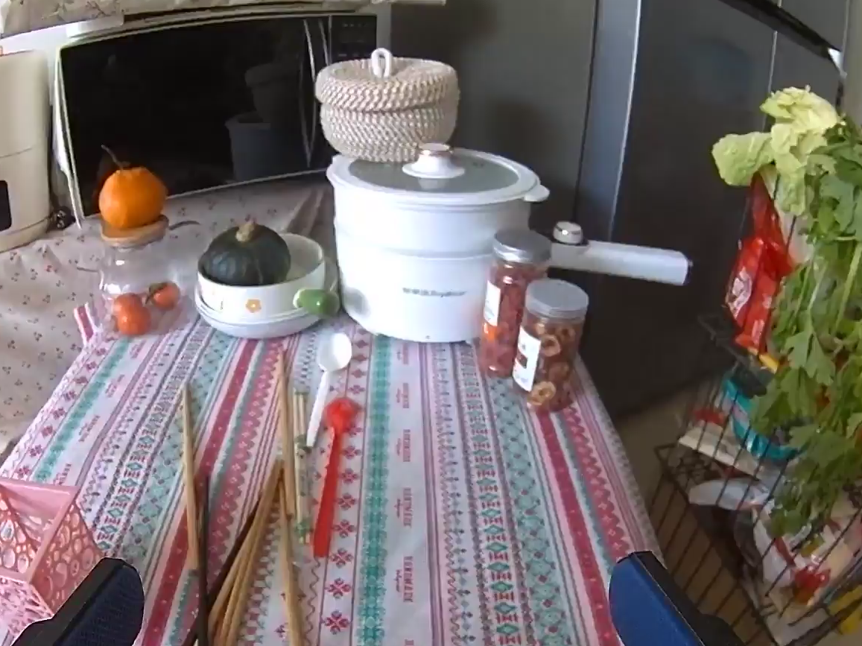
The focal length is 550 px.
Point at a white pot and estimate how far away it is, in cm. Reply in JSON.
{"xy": [416, 227], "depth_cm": 52.7}
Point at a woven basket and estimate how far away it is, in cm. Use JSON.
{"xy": [384, 106], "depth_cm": 54.0}
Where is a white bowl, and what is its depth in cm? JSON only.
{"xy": [238, 305], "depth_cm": 58.9}
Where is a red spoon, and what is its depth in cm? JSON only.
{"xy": [342, 412], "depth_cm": 52.6}
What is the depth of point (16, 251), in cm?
65.9
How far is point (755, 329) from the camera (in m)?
0.440
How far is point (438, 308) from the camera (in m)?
0.582
